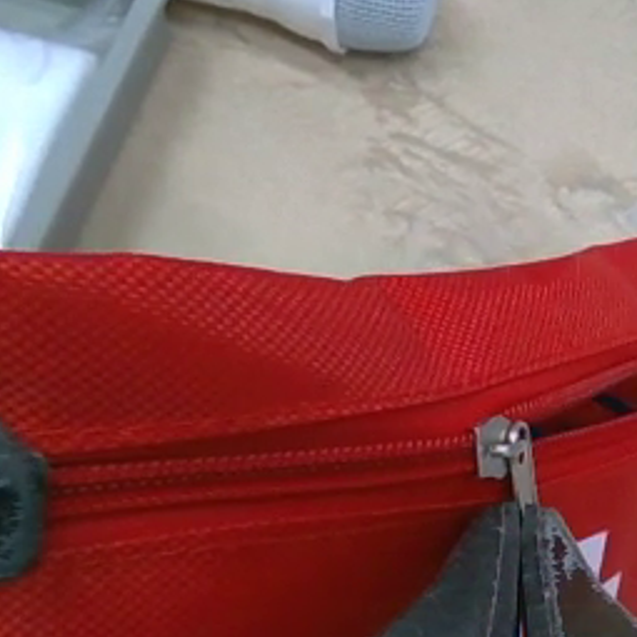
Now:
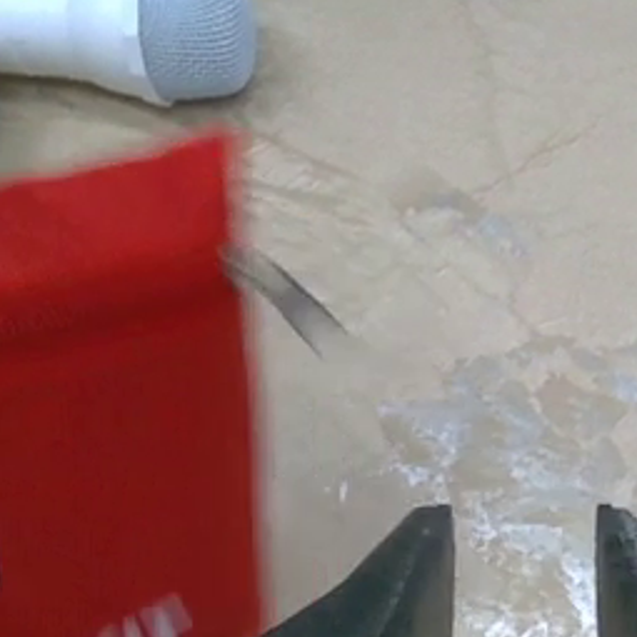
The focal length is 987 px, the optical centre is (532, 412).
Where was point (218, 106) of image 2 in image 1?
[388, 61]
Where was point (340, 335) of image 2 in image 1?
hidden
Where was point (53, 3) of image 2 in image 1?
out of view
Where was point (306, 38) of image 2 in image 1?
[477, 10]
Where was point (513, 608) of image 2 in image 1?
hidden
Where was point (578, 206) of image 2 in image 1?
out of view
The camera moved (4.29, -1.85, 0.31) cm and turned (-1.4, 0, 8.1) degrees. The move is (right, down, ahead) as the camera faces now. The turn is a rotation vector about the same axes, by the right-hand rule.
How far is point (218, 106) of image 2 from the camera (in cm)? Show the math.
Match in image 1: (388, 61)
Lens distortion: small
With the camera's turn undone = (388, 61) rotated by (1.4, 0, -8.1) degrees = (337, 58)
Disparity in x = 337 - 218 = 119 px
Pixels from centre = 337 - 532 = -195 px
Depth = (focal length * move right - pixels from centre * move ahead) / disparity = (987 * 4.29 - (-195) * 0.31) / 119 = (4234.23 - (-60.45)) / 119 = 4294.68 / 119 = 36.1 cm
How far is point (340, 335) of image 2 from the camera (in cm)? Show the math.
Match in image 1: hidden, so can't triangulate
Depth: about 33.1 cm
